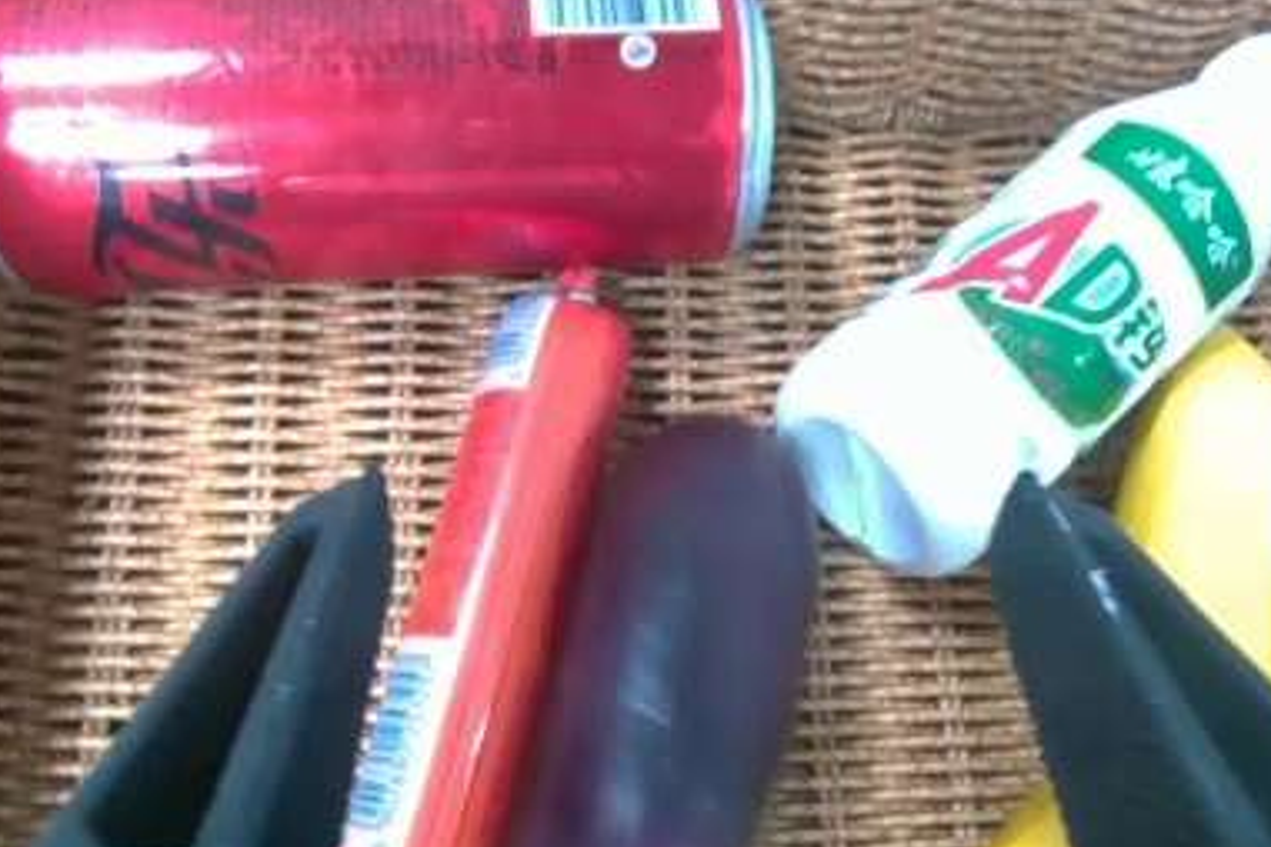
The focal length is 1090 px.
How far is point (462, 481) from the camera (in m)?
0.211
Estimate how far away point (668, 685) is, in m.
0.174
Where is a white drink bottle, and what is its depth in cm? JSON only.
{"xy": [985, 371], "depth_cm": 18.9}
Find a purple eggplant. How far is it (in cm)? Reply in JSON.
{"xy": [688, 625], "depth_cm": 17.7}
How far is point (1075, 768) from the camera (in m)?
0.110
